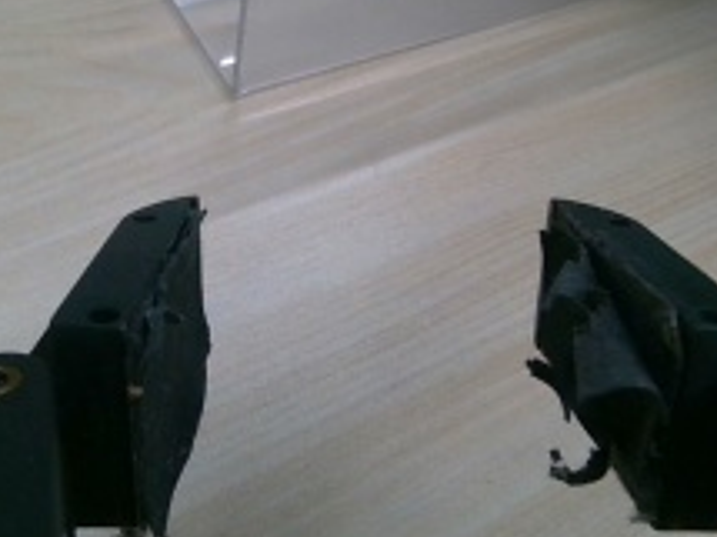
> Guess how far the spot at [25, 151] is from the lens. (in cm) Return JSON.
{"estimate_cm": 16.8}
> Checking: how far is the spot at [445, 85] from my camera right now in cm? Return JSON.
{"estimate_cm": 21.1}
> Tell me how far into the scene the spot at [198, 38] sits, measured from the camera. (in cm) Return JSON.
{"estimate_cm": 19.8}
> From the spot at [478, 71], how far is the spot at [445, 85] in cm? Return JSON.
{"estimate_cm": 1.3}
